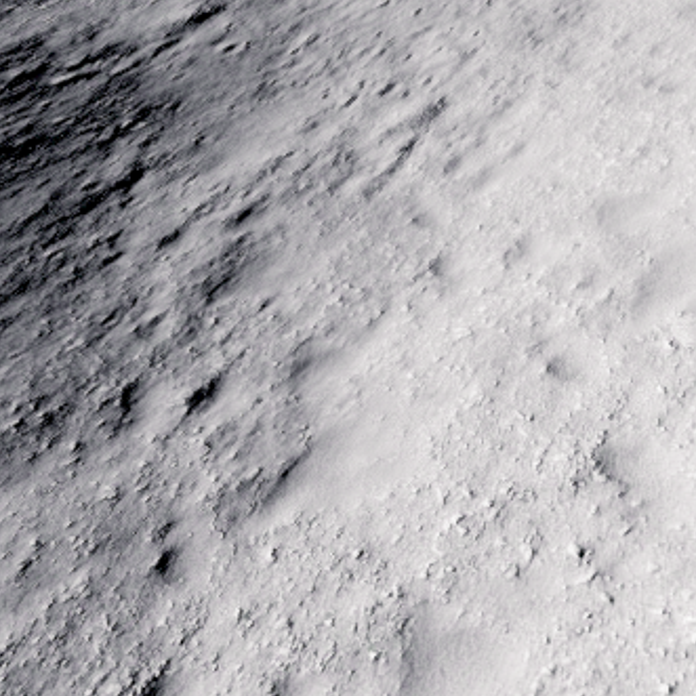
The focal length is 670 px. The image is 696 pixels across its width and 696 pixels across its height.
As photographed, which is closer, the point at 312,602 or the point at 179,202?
the point at 312,602

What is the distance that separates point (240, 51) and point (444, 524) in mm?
15050

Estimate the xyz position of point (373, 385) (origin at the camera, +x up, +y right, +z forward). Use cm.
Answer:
(-44, 32, 741)

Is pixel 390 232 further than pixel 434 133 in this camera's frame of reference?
No

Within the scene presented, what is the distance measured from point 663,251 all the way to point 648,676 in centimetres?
470

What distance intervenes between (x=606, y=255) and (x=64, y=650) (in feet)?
21.7

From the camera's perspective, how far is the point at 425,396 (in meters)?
6.91

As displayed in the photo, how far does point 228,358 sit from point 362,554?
3.79 metres

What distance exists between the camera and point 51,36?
21080mm

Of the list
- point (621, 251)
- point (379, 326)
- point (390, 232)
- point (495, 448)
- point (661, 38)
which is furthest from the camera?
point (661, 38)

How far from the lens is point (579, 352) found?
6444mm

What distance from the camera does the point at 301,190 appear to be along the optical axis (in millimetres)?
11705

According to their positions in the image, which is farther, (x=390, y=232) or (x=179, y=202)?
(x=179, y=202)

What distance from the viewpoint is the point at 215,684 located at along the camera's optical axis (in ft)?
17.3

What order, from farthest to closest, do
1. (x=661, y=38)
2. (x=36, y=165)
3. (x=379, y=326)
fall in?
(x=36, y=165)
(x=661, y=38)
(x=379, y=326)

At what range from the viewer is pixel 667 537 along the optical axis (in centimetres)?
451

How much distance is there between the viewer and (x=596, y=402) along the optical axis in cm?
584

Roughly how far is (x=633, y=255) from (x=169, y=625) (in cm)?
594

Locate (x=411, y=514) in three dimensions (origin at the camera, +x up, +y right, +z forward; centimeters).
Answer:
(-146, 57, 575)

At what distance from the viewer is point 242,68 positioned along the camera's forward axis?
16.7m

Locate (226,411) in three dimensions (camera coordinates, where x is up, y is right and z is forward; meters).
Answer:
(-0.75, -1.32, 7.94)

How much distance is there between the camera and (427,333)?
306 inches

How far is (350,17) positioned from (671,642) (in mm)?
16741
